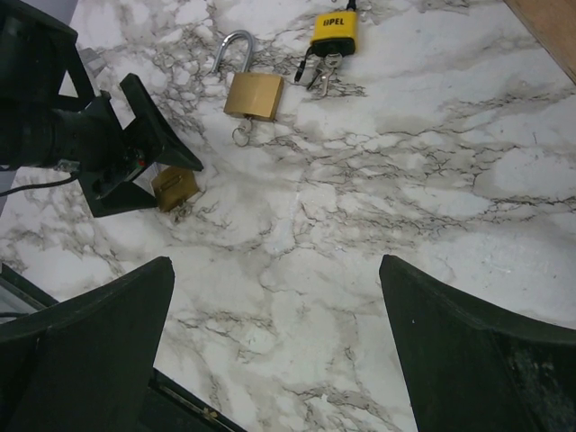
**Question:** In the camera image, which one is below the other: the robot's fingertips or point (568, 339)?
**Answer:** Point (568, 339) appears below the robot's fingertips in the camera image.

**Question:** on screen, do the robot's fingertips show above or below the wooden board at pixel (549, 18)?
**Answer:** The robot's fingertips appear below the wooden board at pixel (549, 18) in the 2D image.

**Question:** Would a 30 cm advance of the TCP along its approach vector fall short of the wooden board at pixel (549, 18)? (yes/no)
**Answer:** No.

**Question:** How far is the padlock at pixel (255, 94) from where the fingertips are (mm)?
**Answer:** It's 306 mm.

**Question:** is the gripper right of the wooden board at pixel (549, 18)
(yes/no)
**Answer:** No.

